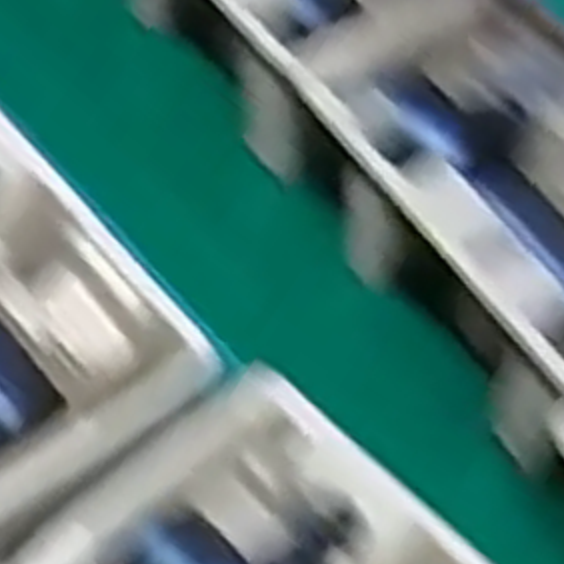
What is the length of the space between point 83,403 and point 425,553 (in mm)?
166

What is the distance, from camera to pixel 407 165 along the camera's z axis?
660 millimetres

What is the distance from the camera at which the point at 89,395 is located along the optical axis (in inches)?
23.52

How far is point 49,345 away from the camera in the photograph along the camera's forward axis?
60.3 cm

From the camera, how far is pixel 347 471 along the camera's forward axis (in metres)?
0.554

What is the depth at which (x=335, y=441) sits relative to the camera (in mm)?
560

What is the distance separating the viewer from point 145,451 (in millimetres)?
575

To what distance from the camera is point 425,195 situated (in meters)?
0.646

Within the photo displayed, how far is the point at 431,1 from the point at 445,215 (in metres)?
0.155

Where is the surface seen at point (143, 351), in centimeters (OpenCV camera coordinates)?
(-6.2, 3.1, 59.7)

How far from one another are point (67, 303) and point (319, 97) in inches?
6.41

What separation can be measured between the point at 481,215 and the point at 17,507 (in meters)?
0.253

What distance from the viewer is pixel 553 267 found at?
659 mm

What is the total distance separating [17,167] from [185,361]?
0.131 m

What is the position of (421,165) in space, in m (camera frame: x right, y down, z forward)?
(0.067, -0.056, 0.662)

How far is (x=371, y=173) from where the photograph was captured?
0.661 meters

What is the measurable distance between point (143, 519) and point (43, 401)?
0.077 meters

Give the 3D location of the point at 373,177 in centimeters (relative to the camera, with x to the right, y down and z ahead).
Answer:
(4.4, -5.0, 66.1)
